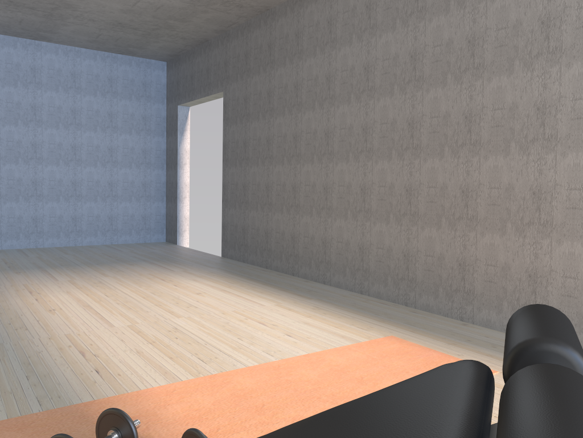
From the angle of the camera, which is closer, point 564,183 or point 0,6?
point 564,183

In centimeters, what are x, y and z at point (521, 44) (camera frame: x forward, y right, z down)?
(307, 140, -106)

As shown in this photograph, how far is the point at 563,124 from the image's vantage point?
288 centimetres

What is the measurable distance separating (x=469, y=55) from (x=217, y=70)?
3.74 m

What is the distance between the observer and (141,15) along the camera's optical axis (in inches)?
221

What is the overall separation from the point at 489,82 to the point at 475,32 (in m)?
0.36

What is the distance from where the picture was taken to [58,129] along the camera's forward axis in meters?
6.93

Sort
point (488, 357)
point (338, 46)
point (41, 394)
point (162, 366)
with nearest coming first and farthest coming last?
point (41, 394), point (162, 366), point (488, 357), point (338, 46)

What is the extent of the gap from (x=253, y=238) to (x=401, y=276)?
2244 millimetres

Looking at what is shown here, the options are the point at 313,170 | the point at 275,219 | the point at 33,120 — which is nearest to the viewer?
the point at 313,170

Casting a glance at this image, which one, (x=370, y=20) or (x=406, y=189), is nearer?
(x=406, y=189)

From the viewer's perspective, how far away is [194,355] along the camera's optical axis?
266 centimetres

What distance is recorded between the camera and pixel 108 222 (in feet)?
24.3

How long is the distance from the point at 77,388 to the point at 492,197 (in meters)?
2.62

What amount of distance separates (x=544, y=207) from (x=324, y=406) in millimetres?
1839

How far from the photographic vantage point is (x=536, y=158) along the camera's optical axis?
9.89 feet

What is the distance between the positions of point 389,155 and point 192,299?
1.92 m

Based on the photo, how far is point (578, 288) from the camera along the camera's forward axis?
9.28ft

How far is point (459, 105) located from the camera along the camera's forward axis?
344 cm

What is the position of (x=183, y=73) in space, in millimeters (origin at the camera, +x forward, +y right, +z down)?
(7224, -1544, -2073)

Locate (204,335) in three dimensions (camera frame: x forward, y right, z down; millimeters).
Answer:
(3026, -520, 694)

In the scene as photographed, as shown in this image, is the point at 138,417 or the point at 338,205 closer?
the point at 138,417

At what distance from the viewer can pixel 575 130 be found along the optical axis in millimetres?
2825
